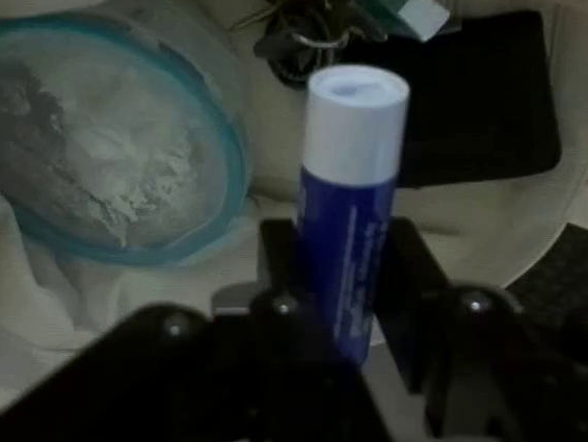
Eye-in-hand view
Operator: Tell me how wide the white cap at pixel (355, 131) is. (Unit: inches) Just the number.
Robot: 0.7
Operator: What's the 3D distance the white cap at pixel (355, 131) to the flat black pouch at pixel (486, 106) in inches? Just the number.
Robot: 10.1
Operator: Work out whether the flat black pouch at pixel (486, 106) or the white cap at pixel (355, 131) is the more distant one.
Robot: flat black pouch
